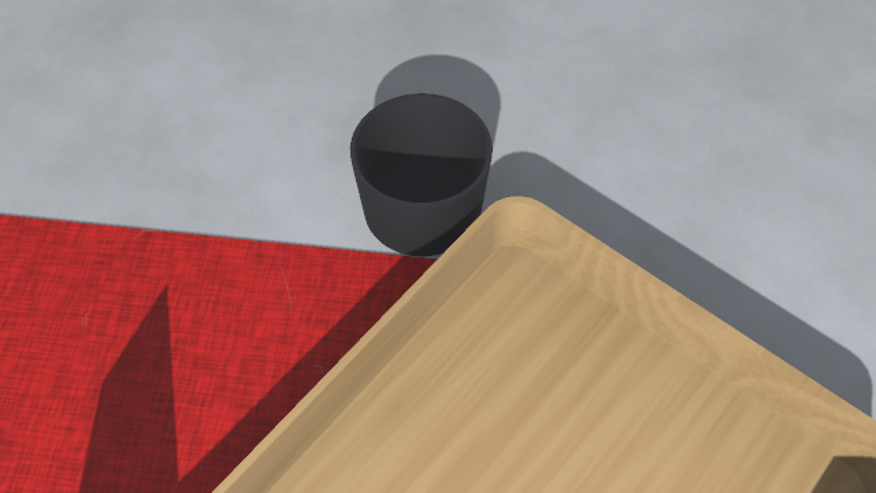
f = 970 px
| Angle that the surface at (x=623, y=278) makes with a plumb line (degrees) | 0 |
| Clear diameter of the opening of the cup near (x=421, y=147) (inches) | 2.1 |
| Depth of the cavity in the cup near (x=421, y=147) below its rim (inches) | 1.5 |
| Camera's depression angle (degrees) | 58 |
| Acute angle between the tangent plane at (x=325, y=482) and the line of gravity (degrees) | 90 |
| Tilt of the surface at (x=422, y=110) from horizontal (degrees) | 86 |
